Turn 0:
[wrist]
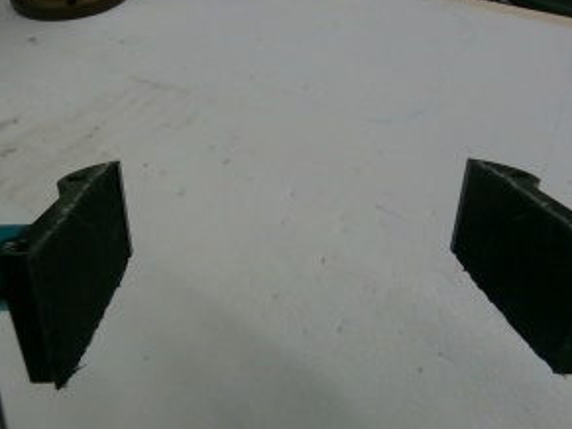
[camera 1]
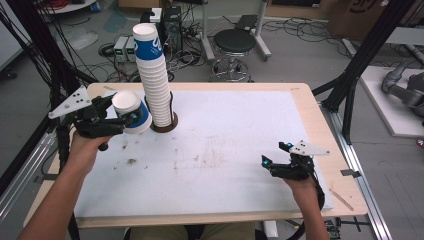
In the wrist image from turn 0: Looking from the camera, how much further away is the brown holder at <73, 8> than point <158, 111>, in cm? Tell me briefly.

I'd say 8 cm.

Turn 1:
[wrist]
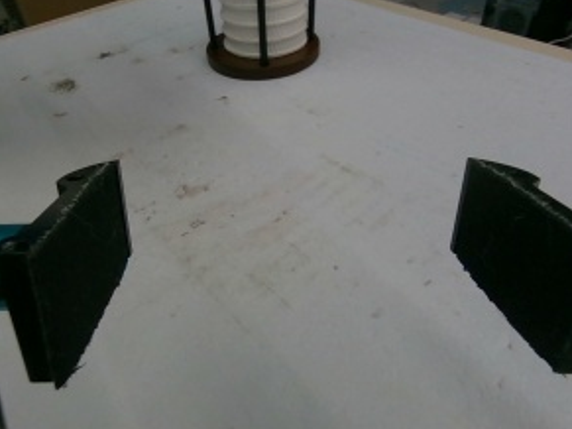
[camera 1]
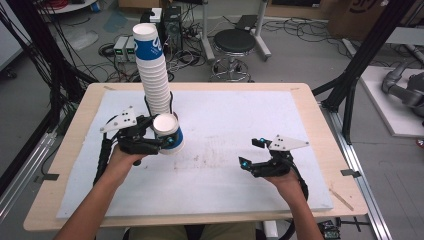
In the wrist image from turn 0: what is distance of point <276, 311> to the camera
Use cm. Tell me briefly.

That's 17 cm.

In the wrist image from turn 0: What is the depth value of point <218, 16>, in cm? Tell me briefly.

The camera is 36 cm from point <218, 16>.

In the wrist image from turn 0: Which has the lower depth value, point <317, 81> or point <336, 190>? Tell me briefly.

Going with point <336, 190>.

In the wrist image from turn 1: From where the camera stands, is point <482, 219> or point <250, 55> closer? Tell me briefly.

The nearer one is point <482, 219>.

